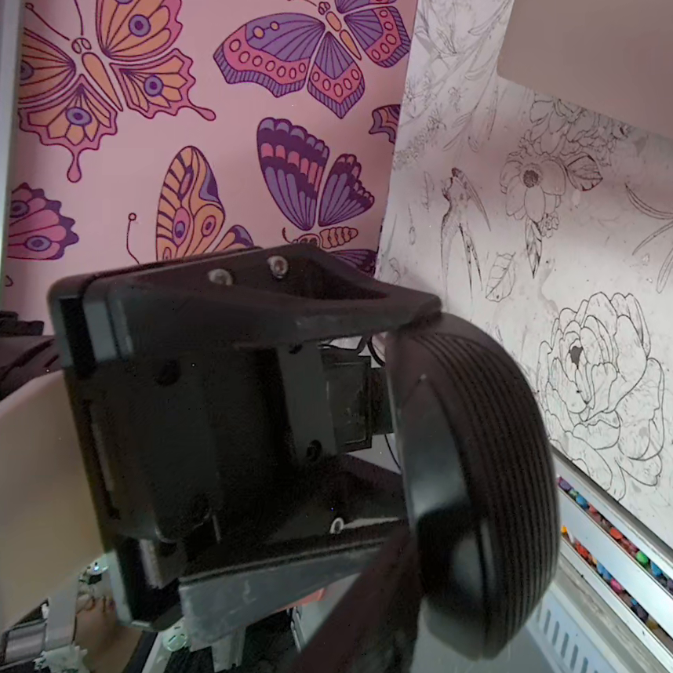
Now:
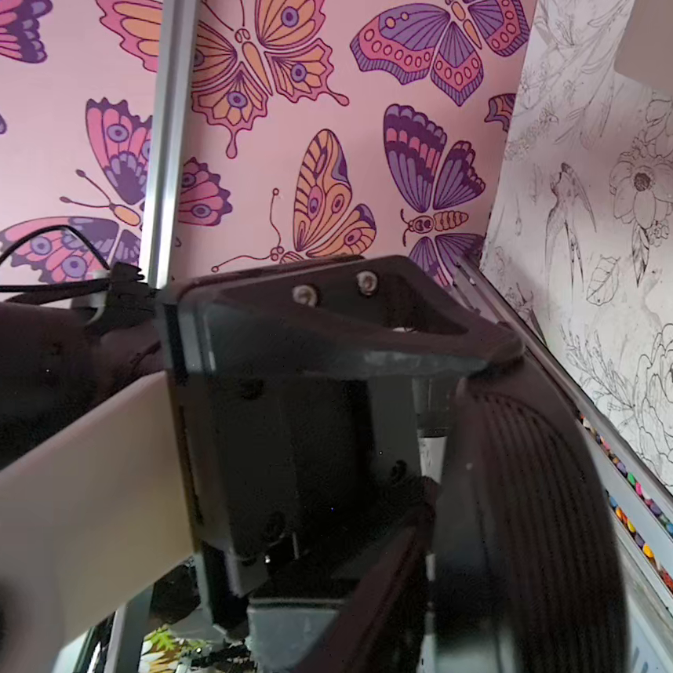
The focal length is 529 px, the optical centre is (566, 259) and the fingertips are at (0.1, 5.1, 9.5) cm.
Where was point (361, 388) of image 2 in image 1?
[274, 374]
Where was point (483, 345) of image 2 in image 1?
[409, 302]
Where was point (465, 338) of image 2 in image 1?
[389, 300]
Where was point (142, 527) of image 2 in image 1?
[52, 524]
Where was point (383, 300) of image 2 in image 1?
[294, 284]
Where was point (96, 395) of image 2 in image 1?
out of view
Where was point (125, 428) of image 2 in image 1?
[24, 428]
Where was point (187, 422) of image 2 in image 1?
[95, 416]
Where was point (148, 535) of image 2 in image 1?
[59, 532]
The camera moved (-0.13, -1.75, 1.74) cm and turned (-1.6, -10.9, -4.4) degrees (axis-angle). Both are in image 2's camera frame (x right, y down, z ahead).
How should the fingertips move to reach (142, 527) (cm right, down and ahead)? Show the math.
In image 1: (52, 524)
Lens distortion: small
With the camera's turn undone = (52, 524) rotated by (1.6, 10.9, 4.4) degrees = (209, 439)
Shift in y = 439 − 527 = -88 px
Pixels from centre = 439 − 259 = 180 px
Depth = (focal length × move down − pixels from centre × move ahead) / shift = (529 × (-1.75) − 180 × 1.74) / (-88) = (-925.75 − 313.2) / (-88) = -1238.95 / (-88) = 14.1 cm
Right of the camera ≈ -11.3 cm
Down from the camera ≈ 6.7 cm
From the fingertips = (right, down, depth) − fingertips = (-11.3, 6.7, 14.1) − (0.1, 5.1, 9.5) = (-11.4, 1.6, 4.6) cm
Would the fingertips close on that exact spot? no
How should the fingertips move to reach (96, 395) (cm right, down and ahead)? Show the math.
In image 1: out of view, so can't triangulate
Depth by eye ≈ 18.1 cm
Right of the camera ≈ -16.1 cm
Down from the camera ≈ 4.4 cm
From the fingertips = (right, down, depth) − fingertips = (-16.1, 4.4, 18.1) − (0.1, 5.1, 9.5) = (-16.2, -0.7, 8.6) cm
Would the fingertips close on that exact spot? no
